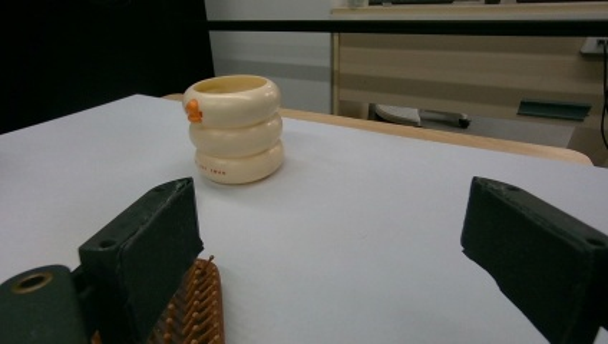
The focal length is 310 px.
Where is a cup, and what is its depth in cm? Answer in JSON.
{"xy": [234, 129], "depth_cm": 30.9}
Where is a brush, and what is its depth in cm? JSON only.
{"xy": [197, 307], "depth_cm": 18.5}
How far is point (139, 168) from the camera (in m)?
0.381
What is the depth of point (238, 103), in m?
0.295
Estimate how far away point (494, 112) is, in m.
1.298
